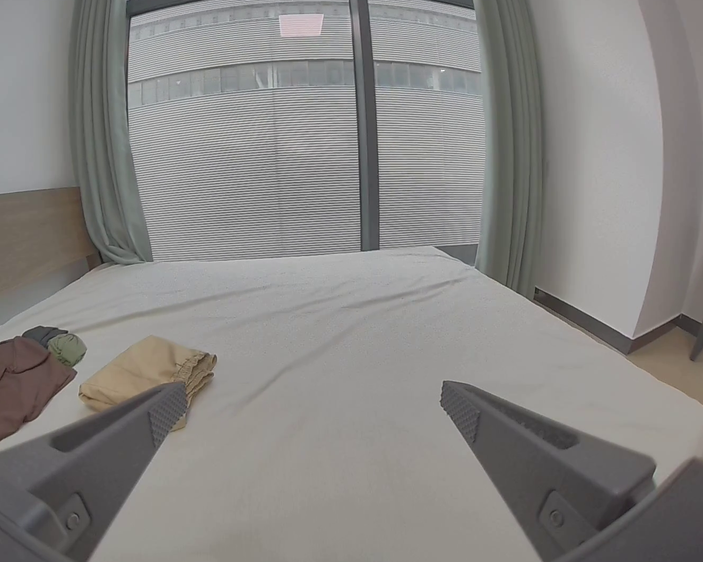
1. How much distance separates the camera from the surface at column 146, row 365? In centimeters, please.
48.2 cm, roughly.
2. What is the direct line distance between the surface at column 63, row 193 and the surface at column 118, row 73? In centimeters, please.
71.0 cm or so.
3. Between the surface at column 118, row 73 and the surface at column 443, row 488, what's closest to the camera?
Going with the surface at column 443, row 488.
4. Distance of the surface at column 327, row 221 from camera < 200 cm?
Yes
